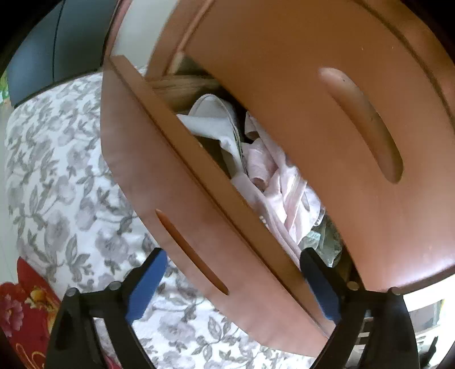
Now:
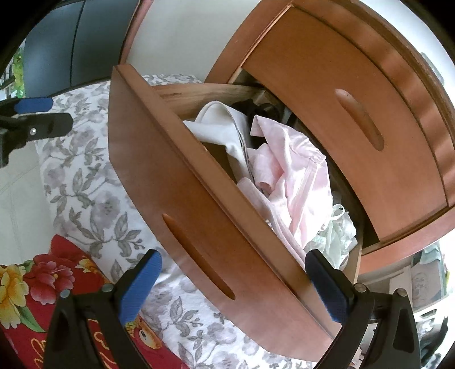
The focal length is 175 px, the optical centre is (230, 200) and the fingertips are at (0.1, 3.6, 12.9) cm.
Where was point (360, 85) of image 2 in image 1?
[365, 63]
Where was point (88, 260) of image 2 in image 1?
[38, 291]
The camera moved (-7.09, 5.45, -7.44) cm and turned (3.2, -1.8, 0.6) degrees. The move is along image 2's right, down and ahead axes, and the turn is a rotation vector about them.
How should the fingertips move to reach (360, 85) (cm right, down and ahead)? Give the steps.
Match in image 1: (365, 63)
Lens distortion: too large to triangulate
Depth ≈ 14.0 cm
Right of the camera ≈ 16.7 cm
Down from the camera ≈ -14.8 cm
Offset = (right, down, depth) - fingertips = (16.7, -14.8, 14.0) - (0.1, 3.6, 12.9) = (16.6, -18.4, 1.1) cm
Would closing now pinch that exact spot? no
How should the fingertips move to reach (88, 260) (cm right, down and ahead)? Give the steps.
Match in image 1: (38, 291)
Lens distortion: too large to triangulate
Depth ≈ 17.2 cm
Right of the camera ≈ -19.8 cm
Down from the camera ≈ 8.4 cm
Offset = (right, down, depth) - fingertips = (-19.8, 8.4, 17.2) - (0.1, 3.6, 12.9) = (-19.9, 4.8, 4.3) cm
Would closing now pinch that exact spot? no
